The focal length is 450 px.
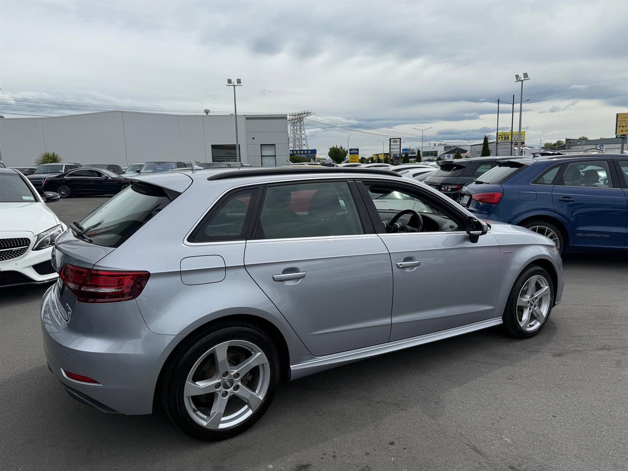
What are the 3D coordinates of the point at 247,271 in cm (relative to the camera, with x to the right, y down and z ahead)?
(-40, 22, 272)

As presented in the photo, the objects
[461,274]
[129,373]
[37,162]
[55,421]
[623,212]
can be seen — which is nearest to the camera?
[129,373]

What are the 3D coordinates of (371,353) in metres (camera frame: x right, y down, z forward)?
(0.42, 0.85, 3.28)

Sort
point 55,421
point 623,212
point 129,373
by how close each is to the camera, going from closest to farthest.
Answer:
point 129,373 < point 55,421 < point 623,212

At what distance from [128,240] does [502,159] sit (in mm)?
7652

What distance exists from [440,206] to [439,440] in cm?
182

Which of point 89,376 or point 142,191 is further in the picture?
point 142,191

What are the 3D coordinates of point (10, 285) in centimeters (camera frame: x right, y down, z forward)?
(-353, 58, 526)

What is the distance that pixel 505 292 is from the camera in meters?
3.98

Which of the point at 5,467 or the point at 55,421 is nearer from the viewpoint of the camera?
the point at 5,467

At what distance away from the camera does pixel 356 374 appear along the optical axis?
3.63 m

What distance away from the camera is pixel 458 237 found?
3652 mm

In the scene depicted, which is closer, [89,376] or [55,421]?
[89,376]

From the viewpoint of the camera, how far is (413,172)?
14492mm

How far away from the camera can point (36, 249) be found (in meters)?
5.45

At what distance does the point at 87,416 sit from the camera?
3.07 meters

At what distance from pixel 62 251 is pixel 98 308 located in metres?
0.68

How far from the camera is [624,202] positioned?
6652 millimetres

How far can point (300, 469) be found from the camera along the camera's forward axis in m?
2.52

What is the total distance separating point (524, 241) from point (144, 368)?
10.9ft

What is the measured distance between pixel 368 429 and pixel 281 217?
1476 mm

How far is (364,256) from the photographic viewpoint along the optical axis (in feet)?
10.3

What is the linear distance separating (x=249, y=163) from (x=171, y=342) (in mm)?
52162
